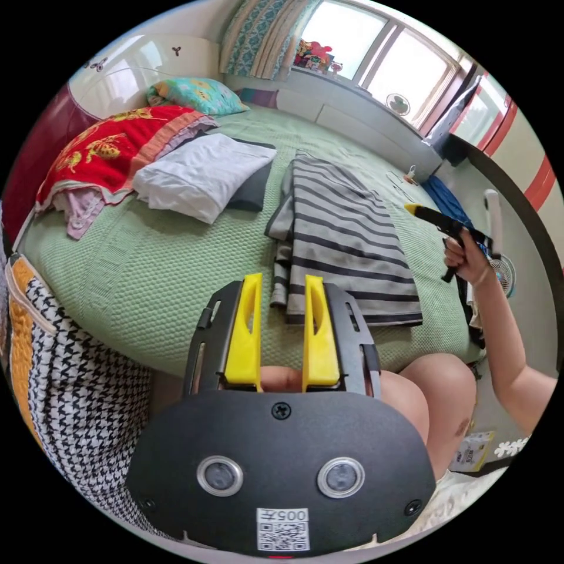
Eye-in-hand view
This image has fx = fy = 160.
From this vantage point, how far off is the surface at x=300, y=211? 295 mm
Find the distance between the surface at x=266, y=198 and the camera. 344 mm
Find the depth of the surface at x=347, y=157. 732 mm
